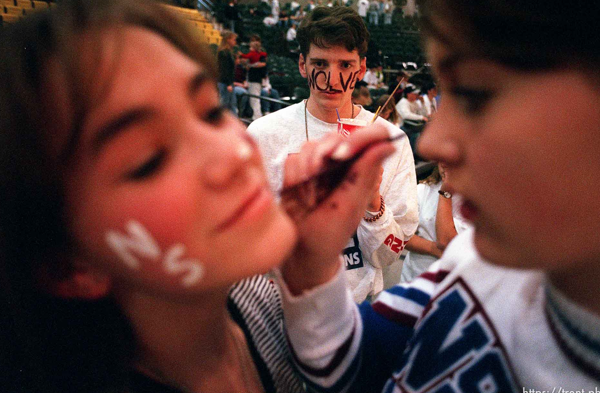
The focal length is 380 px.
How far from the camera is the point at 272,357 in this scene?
0.74 meters

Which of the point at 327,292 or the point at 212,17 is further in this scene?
the point at 212,17

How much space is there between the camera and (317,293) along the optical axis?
628 mm

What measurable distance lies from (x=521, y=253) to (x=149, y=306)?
0.52 meters

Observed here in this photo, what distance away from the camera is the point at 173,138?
0.46m

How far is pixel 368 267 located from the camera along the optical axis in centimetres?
136

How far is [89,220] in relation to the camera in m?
0.47

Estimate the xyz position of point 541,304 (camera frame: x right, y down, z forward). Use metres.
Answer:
(0.36, 0.16, 0.56)

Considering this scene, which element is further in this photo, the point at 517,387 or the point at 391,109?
the point at 391,109

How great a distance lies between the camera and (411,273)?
5.48 ft

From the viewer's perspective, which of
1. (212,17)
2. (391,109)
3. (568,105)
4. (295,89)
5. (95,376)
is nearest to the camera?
(568,105)

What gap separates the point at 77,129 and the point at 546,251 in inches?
22.1

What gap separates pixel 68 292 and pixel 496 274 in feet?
2.14

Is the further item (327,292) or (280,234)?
(327,292)

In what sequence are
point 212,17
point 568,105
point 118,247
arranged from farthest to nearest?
point 212,17 > point 118,247 > point 568,105

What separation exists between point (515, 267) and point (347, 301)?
0.30 m

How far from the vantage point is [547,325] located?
0.54 m

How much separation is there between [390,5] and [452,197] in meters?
15.7

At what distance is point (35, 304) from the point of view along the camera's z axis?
54 centimetres

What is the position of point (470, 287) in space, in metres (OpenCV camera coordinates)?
(0.28, 0.15, 0.63)

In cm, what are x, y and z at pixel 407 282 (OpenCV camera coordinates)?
(22, 18, 77)

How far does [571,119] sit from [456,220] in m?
1.17

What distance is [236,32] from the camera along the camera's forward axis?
10879 mm
